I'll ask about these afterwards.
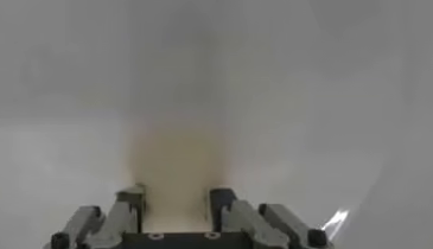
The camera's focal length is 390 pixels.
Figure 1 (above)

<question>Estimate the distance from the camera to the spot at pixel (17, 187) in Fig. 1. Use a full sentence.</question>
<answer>The depth at the spot at pixel (17, 187) in Fig. 1 is 0.215 metres.</answer>
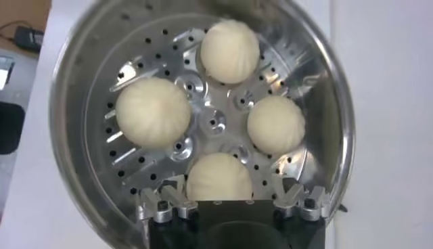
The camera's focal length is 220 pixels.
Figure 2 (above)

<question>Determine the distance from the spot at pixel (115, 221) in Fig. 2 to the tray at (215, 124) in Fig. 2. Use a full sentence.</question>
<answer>The distance from the spot at pixel (115, 221) in Fig. 2 to the tray at (215, 124) in Fig. 2 is 0.145 metres.</answer>
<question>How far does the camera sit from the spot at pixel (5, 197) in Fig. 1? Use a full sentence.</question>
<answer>The spot at pixel (5, 197) in Fig. 1 sits 0.213 metres from the camera.</answer>
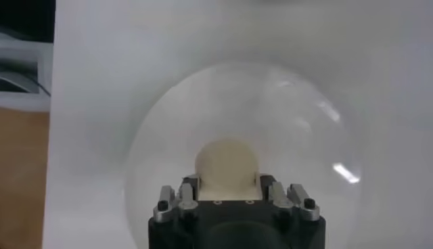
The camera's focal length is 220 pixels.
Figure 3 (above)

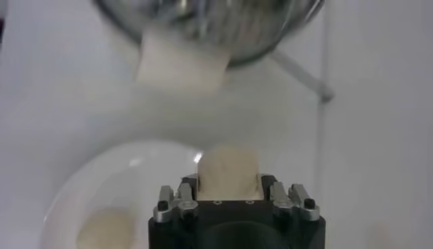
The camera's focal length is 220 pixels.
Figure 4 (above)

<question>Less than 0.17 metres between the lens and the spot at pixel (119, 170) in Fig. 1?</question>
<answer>no</answer>
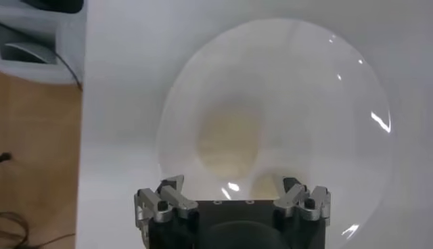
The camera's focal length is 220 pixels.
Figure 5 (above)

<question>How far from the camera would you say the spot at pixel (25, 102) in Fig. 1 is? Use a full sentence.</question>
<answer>The picture puts the spot at pixel (25, 102) in Fig. 1 at a depth of 0.210 metres.</answer>
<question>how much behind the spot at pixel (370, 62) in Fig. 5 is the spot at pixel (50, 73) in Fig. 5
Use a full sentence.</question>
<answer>The depth of the spot at pixel (50, 73) in Fig. 5 exceeds that of the spot at pixel (370, 62) in Fig. 5 by 0.398 metres.</answer>
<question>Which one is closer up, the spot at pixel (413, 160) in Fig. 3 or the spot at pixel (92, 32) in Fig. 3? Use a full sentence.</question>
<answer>The nearer to the camera, of the spot at pixel (413, 160) in Fig. 3 and the spot at pixel (92, 32) in Fig. 3, is the spot at pixel (92, 32) in Fig. 3.</answer>
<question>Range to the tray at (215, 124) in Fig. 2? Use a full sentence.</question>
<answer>The tray at (215, 124) in Fig. 2 sits 0.275 metres from the camera.</answer>
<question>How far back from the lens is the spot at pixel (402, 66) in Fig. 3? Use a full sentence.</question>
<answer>The depth at the spot at pixel (402, 66) in Fig. 3 is 0.366 metres.</answer>
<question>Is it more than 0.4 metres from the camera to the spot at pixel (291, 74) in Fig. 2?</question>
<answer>no</answer>
